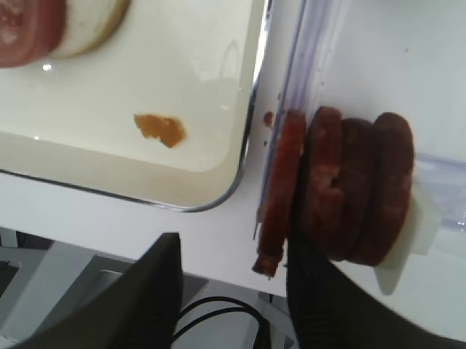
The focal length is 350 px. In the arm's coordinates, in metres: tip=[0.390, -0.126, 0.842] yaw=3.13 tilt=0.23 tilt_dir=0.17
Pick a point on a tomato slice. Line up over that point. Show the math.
Tomato slice: pixel (31, 23)
Spot straight below the gripper: (265, 171)
Error right in the image ≈ -0.096 m
Error up in the image ≈ 0.070 m
Image right, in the arm's axes = (cos(yaw), sin(yaw)) = (cos(3.13), sin(3.13)) = (-1.000, 0.012)
Image up, in the arm's axes = (-sin(yaw), cos(yaw)) = (-0.012, -1.000)
Move = error right · image right + error up · image up = -0.096 · (-1.000, 0.012) + 0.070 · (-0.012, -1.000) = (0.095, -0.071) m
Goal = tip + move = (0.390, -0.126) + (0.095, -0.071) = (0.485, -0.197) m
Distance to move = √(0.095² + (-0.071)²) = 0.119 m
Lined up before moving (within 0.02 m)? 0.119 ≥ 0.02, so no
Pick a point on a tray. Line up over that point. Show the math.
Tray: pixel (182, 59)
Spot straight below the gripper: (265, 171)
Error right in the image ≈ -0.041 m
Error up in the image ≈ 0.055 m
Image right, in the arm's axes = (cos(yaw), sin(yaw)) = (cos(3.13), sin(3.13)) = (-1.000, 0.012)
Image up, in the arm's axes = (-sin(yaw), cos(yaw)) = (-0.012, -1.000)
Move = error right · image right + error up · image up = -0.041 · (-1.000, 0.012) + 0.055 · (-0.012, -1.000) = (0.040, -0.055) m
Goal = tip + move = (0.390, -0.126) + (0.040, -0.055) = (0.430, -0.181) m
Distance to move = √(0.040² + (-0.055)²) = 0.068 m
Lined up before moving (within 0.02 m)? 0.068 ≥ 0.02, so no
